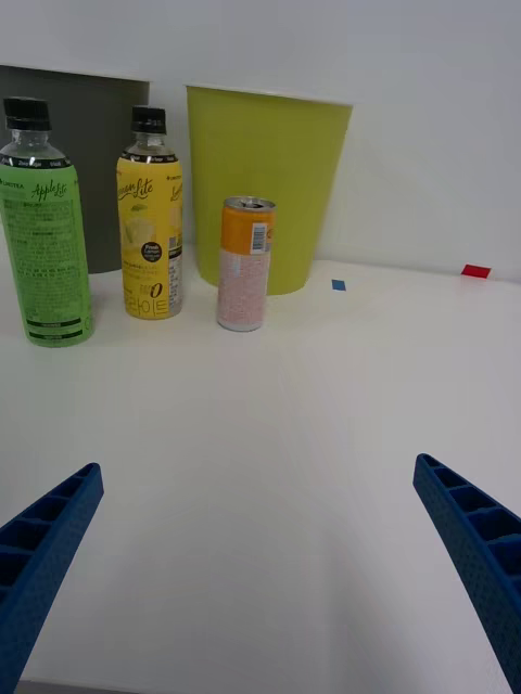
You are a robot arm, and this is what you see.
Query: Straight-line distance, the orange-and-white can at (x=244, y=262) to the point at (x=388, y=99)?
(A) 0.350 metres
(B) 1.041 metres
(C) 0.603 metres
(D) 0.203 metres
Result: A
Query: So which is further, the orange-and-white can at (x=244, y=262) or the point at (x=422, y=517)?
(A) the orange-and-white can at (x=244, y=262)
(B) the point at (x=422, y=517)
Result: A
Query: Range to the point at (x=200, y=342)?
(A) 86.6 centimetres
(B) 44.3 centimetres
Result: B
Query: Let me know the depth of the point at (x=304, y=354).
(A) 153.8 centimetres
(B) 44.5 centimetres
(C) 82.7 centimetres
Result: B
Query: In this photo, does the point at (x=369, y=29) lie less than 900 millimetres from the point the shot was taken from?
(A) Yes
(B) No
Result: A
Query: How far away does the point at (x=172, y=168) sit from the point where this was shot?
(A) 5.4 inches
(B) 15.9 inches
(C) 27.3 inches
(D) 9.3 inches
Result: B
